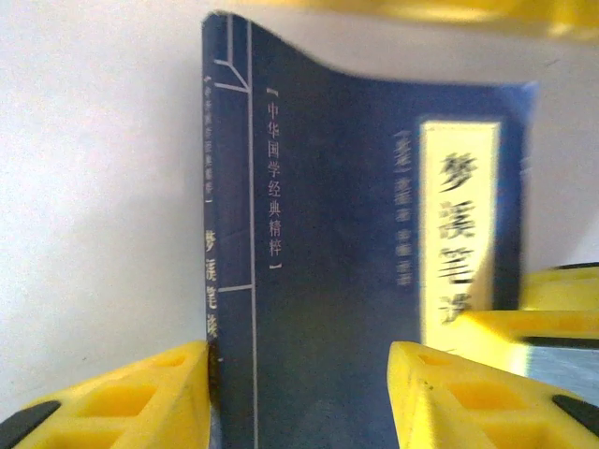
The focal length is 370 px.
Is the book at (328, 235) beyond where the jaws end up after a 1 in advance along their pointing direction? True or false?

True

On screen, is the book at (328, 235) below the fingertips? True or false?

False

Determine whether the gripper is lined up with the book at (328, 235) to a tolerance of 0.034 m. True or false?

True

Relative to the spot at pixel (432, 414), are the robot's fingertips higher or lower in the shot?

Higher

